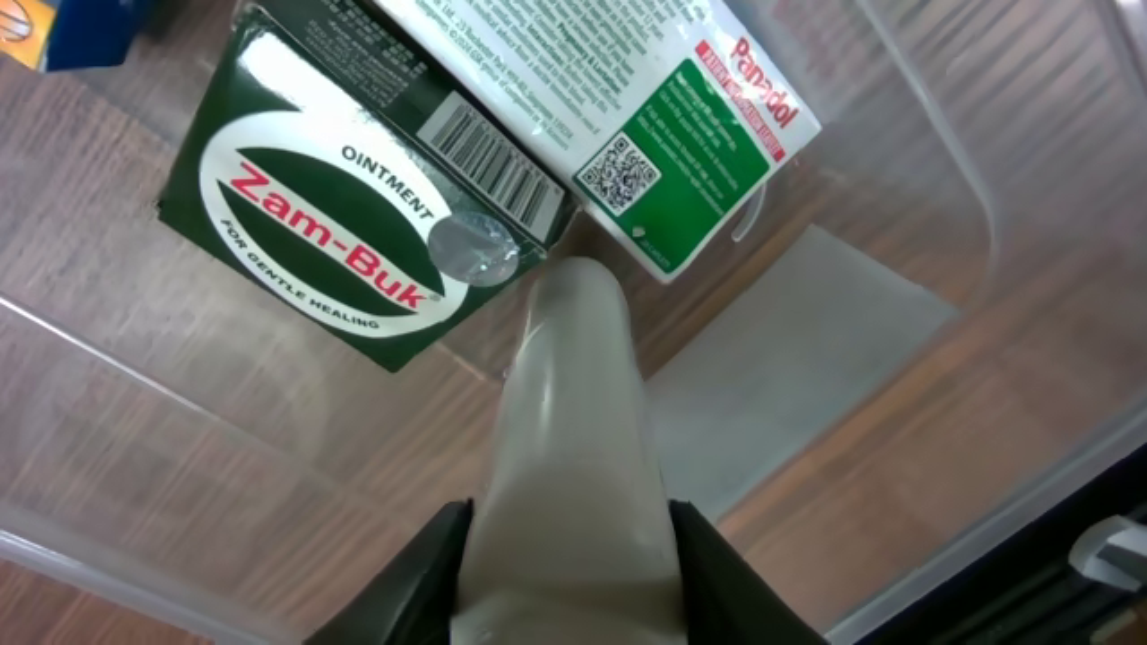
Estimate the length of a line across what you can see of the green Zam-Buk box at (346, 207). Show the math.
Physical span ≈ 5.9 cm
Edge pixels: (285, 302), (438, 66)
Span in pixels = √((438 - 285)² + (302 - 66)²) = 281 px
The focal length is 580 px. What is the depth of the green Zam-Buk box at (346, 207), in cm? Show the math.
Distance from the camera = focal length · physical span / span in pixels = 580 · 5.9 / 281 = 12.2 cm
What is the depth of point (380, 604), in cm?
6.1
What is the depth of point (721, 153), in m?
0.129
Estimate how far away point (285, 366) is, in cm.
17.4
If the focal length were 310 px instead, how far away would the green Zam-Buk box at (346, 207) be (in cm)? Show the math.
Distance from the camera = focal length · physical span / span in pixels = 310 · 5.9 / 281 = 6.5 cm
